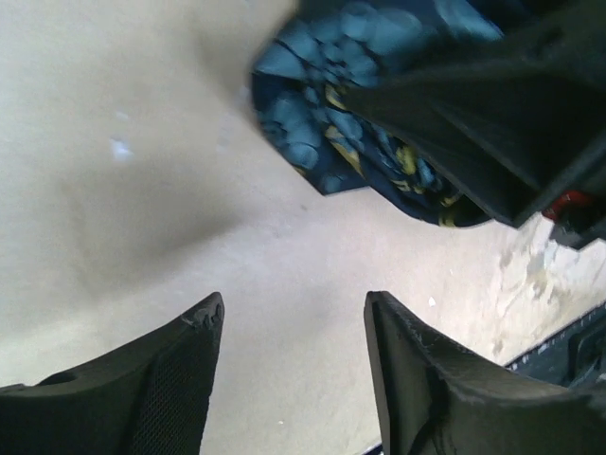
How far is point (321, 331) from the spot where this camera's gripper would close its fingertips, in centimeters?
8.9

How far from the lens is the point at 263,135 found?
18.5cm

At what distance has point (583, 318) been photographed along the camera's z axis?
1.317 feet

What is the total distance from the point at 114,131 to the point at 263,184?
0.214ft

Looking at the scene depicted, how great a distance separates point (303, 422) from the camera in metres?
0.241

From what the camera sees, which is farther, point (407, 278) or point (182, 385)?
point (407, 278)

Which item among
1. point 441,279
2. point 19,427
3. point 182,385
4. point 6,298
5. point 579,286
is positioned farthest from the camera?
point 579,286

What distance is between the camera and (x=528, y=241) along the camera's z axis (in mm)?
316

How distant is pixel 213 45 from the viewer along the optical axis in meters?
0.165

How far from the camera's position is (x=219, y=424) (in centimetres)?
21.1

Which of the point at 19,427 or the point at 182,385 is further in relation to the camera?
the point at 182,385

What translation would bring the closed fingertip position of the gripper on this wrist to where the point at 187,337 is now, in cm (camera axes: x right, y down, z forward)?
(-3.0, 0.2, -4.1)

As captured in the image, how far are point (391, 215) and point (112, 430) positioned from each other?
19.1 cm

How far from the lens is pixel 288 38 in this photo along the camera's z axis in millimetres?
123

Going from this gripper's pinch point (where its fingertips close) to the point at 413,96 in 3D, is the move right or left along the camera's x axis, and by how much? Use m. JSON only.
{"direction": "right", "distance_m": 0.036}

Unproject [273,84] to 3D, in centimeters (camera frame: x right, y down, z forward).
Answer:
(-1.2, -5.8, 16.7)

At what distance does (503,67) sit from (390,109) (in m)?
0.046

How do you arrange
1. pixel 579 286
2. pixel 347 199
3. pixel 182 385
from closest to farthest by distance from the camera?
pixel 182 385 < pixel 347 199 < pixel 579 286

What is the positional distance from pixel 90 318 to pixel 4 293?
31 mm

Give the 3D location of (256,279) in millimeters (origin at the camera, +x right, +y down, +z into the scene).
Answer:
(-23, 25, 201)

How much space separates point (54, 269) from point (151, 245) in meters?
0.036

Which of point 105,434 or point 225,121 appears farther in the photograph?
point 225,121

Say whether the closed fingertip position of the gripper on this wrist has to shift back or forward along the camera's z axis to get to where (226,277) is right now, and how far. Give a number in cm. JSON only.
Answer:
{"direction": "forward", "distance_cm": 4.5}

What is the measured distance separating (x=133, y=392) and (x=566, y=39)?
0.378 ft

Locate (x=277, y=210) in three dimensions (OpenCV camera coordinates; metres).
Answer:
(-0.012, -0.008, 0.198)

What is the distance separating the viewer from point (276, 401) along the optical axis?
226 millimetres

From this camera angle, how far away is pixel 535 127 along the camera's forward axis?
0.114 meters
